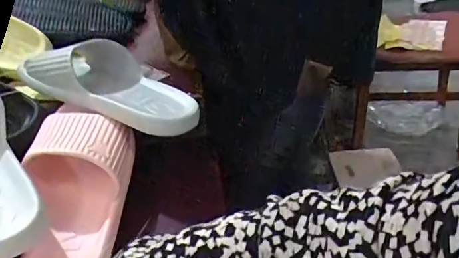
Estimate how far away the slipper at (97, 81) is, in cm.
55.2
